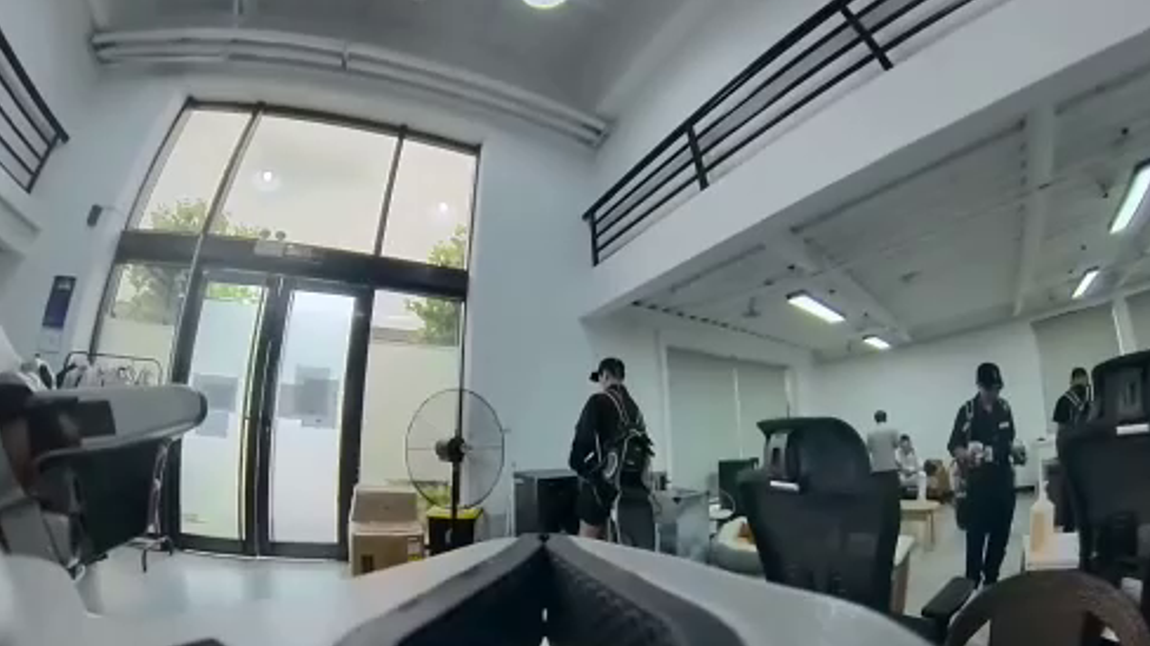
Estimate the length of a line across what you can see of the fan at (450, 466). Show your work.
Physical size ≈ 69.2 cm
Opposite edges: (408, 466), (503, 466)
Apparent size = 503 - 408 = 95 px
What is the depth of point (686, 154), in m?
2.664
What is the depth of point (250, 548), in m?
2.169
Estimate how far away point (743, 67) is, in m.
2.100
